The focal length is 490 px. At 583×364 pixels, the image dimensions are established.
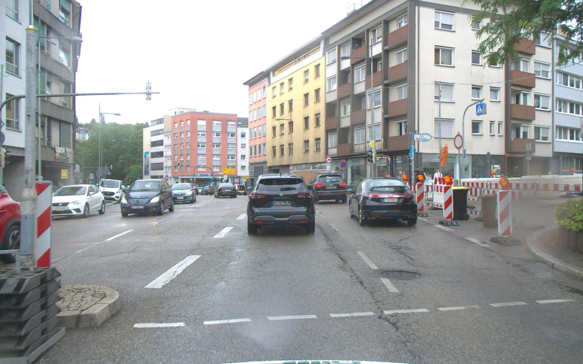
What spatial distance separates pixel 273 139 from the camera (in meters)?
71.8

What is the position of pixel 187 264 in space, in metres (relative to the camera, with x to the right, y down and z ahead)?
(-1.95, 1.46, 8.82)

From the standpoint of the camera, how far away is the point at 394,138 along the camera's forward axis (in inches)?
1673

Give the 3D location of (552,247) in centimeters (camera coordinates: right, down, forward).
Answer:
(516, 132, 987)

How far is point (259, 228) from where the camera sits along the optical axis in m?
12.9

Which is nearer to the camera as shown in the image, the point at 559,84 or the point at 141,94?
the point at 141,94

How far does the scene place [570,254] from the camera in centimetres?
912

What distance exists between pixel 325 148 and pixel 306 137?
18.3ft

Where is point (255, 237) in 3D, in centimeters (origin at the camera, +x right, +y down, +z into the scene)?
(-106, 145, 1278)

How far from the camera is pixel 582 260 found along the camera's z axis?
28.0 feet

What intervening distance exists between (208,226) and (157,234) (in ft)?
7.39

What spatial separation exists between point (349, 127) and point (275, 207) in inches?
1610

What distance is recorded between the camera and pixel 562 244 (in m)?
10.2

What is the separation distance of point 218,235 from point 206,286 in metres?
5.95

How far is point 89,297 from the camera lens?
5.71 m

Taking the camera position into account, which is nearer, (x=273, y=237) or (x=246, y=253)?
(x=246, y=253)

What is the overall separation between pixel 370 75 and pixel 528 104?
1508 cm

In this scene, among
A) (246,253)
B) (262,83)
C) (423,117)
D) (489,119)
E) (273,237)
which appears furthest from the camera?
(262,83)

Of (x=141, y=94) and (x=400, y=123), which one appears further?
(x=400, y=123)

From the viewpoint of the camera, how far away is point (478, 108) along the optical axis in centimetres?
3625

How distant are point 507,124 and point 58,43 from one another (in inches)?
1740

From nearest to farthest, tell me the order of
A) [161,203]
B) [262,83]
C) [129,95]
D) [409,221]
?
[409,221] < [161,203] < [129,95] < [262,83]

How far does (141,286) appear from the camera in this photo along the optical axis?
22.5 ft
